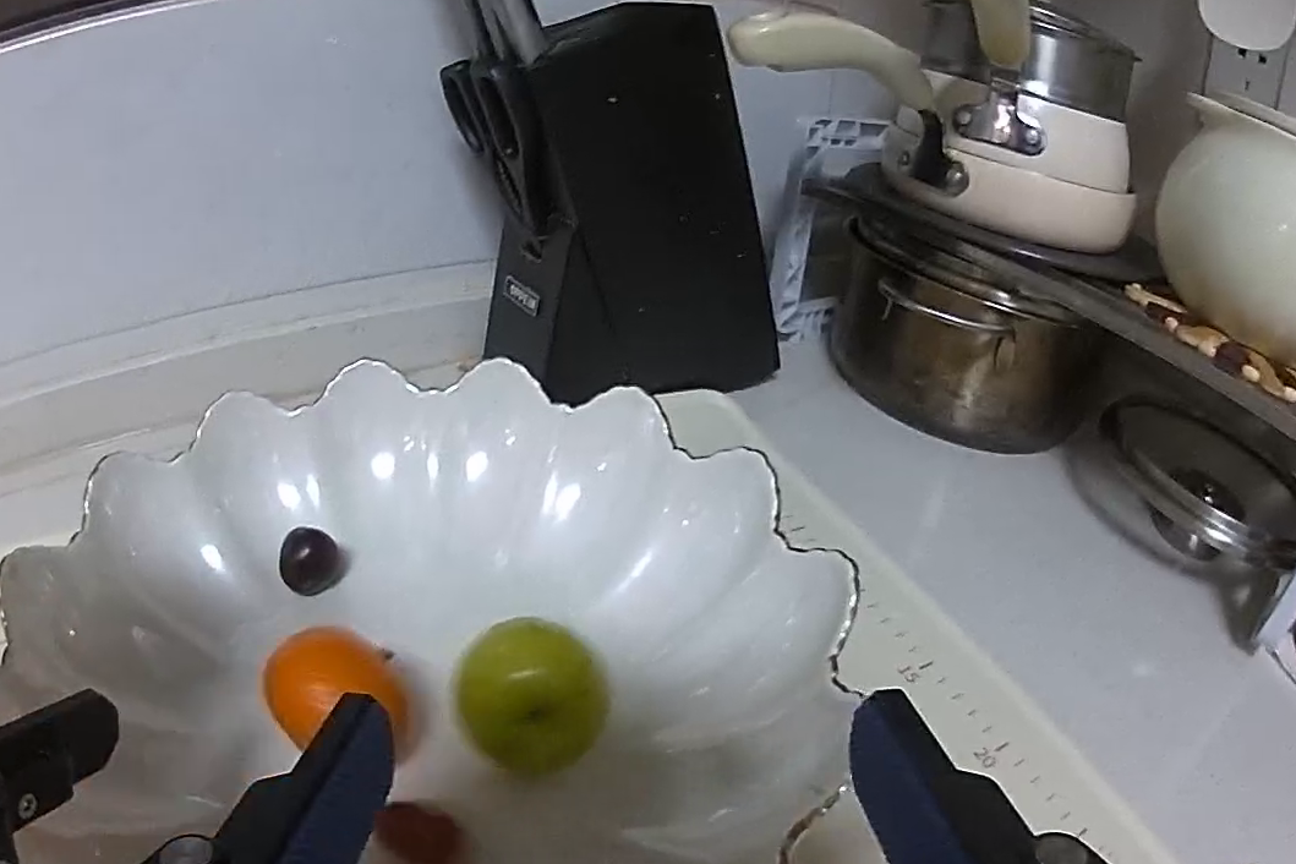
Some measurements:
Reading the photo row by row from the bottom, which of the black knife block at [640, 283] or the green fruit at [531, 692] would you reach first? The green fruit.
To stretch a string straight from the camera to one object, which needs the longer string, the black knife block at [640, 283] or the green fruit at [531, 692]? The black knife block.
